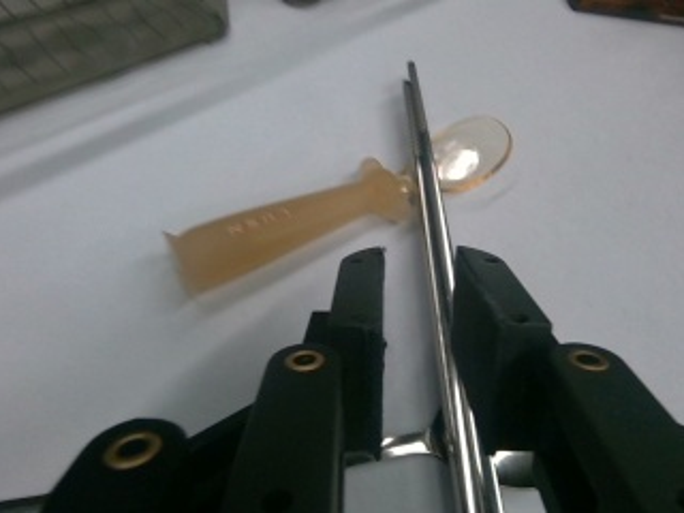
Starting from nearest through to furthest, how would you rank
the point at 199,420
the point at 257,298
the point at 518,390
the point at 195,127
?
the point at 518,390
the point at 199,420
the point at 257,298
the point at 195,127

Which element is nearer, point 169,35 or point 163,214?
point 163,214

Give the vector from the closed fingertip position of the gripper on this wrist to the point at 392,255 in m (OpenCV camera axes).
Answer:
(0.000, -0.008, 0.051)

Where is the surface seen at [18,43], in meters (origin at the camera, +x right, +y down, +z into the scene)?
(-0.103, -0.068, 0.155)

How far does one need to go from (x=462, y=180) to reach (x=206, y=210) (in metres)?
0.098

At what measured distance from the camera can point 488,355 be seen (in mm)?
75

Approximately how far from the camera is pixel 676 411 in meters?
0.146

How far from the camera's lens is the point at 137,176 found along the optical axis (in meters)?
0.167

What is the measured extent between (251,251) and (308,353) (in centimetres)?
7.9

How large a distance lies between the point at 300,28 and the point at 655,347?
0.666 feet

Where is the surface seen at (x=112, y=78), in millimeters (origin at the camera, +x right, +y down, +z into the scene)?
(-90, -70, 189)

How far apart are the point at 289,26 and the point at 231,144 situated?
80mm

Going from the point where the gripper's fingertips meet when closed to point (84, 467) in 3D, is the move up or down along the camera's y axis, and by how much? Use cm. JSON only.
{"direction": "down", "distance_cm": 1.7}

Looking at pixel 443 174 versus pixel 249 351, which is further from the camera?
pixel 443 174

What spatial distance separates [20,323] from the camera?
0.448 feet

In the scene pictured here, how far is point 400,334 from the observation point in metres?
0.148

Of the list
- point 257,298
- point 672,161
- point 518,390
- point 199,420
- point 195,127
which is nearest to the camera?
point 518,390

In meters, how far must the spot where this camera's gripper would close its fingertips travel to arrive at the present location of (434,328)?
0.040

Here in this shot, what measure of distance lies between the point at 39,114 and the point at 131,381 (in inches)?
4.28

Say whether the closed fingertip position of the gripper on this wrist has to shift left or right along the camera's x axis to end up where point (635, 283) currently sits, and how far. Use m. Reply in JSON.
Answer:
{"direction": "right", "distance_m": 0.096}

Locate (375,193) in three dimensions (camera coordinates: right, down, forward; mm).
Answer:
(12, -23, 166)

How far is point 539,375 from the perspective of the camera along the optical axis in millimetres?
70

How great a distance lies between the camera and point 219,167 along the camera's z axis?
17.3cm

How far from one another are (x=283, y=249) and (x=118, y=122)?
0.272 feet

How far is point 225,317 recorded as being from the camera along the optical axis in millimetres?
144

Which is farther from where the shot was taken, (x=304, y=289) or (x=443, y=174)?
(x=443, y=174)

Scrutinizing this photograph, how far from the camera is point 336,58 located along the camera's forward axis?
0.214 meters
